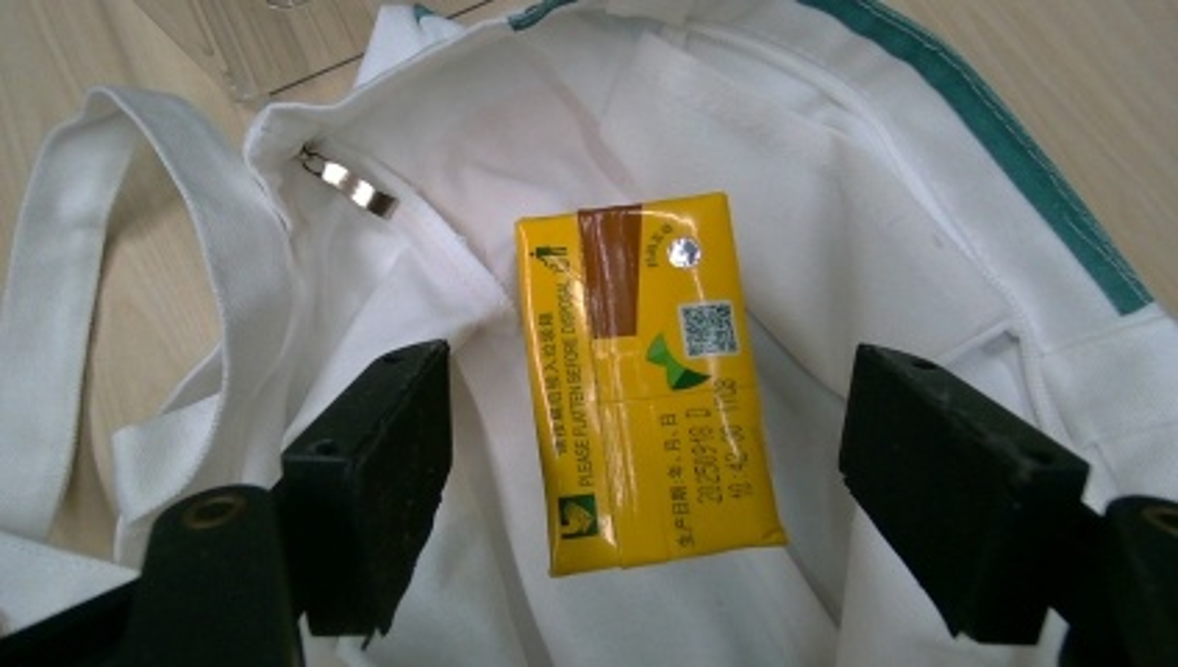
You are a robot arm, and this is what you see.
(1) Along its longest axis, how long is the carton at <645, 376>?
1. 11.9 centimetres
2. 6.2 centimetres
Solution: 2
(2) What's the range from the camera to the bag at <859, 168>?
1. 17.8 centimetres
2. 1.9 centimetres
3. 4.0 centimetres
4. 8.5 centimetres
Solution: 1
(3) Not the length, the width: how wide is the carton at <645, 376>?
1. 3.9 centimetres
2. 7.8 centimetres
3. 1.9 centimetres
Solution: 1
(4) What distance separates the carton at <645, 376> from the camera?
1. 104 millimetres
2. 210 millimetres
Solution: 1
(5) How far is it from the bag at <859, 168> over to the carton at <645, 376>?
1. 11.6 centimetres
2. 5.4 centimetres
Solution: 1
